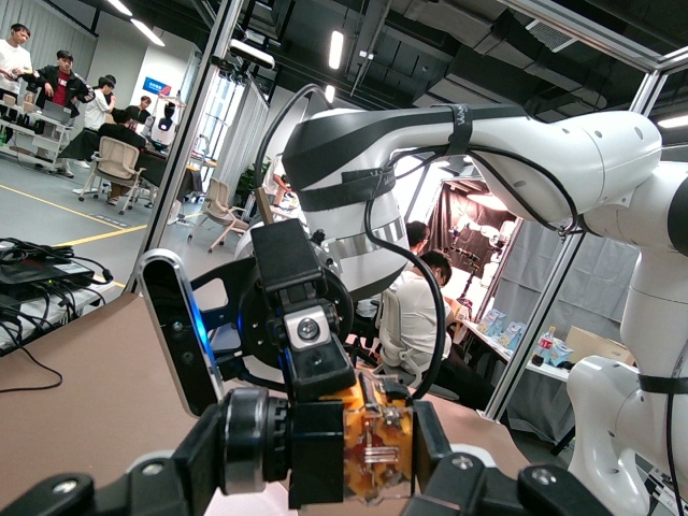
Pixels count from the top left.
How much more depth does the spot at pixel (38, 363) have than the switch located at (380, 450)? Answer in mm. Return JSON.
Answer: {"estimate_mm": 615}
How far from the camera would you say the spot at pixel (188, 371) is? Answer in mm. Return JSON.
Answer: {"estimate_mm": 200}
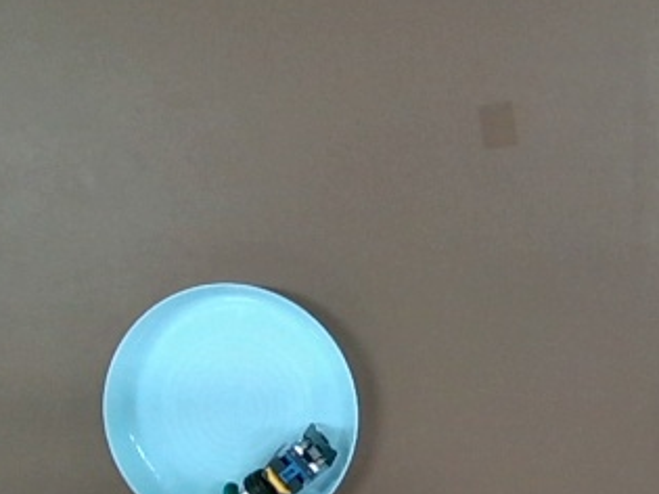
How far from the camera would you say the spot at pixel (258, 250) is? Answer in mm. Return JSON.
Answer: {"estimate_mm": 592}
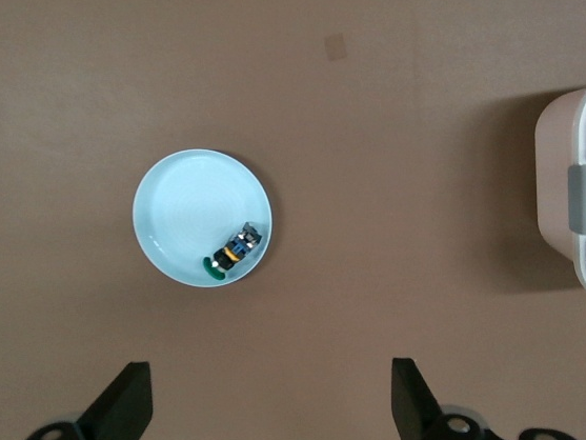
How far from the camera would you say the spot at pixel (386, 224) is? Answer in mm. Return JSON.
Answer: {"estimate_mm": 535}
